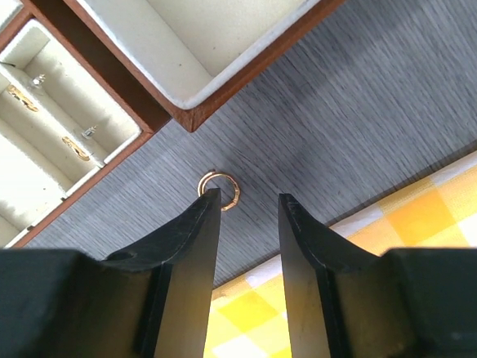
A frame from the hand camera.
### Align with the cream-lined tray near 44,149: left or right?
left

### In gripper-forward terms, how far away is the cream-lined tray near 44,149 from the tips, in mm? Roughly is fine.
14

